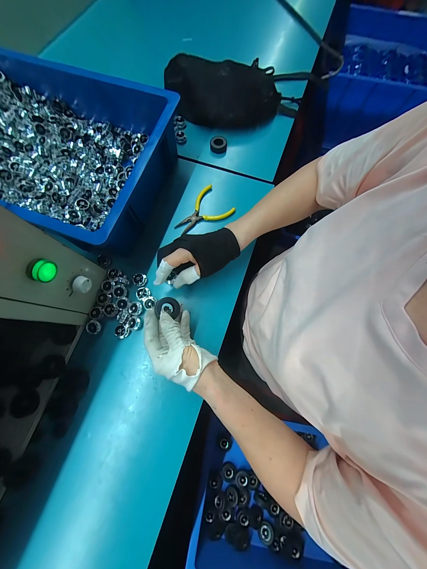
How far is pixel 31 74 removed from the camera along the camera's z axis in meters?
0.412

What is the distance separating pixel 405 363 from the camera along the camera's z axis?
0.154 metres

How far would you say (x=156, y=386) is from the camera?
1.137ft

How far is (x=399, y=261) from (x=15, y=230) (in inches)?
18.13

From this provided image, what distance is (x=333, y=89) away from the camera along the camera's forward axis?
2.580 ft

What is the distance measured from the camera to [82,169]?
0.409 metres

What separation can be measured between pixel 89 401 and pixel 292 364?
0.333 metres

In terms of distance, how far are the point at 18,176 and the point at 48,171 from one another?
0.051 metres

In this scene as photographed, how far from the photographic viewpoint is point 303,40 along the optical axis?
69.8cm

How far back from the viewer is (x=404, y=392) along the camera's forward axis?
0.153 meters

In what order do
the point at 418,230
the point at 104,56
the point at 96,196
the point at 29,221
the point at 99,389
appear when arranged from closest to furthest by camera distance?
the point at 418,230, the point at 29,221, the point at 99,389, the point at 96,196, the point at 104,56

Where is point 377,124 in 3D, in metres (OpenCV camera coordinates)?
(0.732, -0.714, 0.915)

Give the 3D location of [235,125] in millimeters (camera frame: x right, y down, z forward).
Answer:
(52, -369, 476)

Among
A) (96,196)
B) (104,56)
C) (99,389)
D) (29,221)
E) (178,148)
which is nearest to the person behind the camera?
(29,221)

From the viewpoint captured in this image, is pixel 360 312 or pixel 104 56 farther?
pixel 104 56

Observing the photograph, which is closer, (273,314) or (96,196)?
(273,314)

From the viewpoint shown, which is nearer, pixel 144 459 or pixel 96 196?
pixel 144 459

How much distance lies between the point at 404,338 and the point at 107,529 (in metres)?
0.446

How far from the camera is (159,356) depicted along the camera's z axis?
300mm

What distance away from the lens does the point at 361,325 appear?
7.49 inches

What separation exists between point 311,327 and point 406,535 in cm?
16.2

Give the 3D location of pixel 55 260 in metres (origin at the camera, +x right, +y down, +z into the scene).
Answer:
(-0.257, -0.039, 0.334)

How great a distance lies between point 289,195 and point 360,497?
369 millimetres
